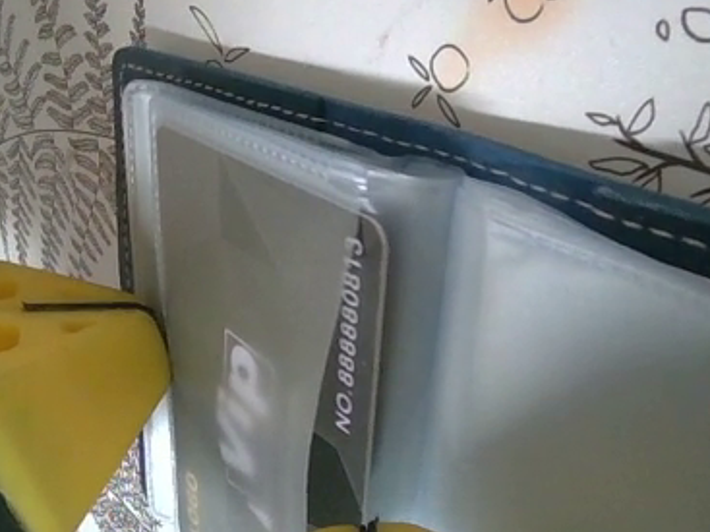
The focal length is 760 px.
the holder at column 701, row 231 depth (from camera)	7.0 centimetres
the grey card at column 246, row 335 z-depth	11.9 centimetres
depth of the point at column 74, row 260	19.1 centimetres
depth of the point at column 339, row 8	10.3 centimetres
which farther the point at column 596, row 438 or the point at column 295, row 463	the point at column 295, row 463
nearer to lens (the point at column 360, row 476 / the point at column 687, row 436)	the point at column 687, row 436
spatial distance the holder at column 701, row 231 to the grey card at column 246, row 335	7.1 centimetres
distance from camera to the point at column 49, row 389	11.6 centimetres
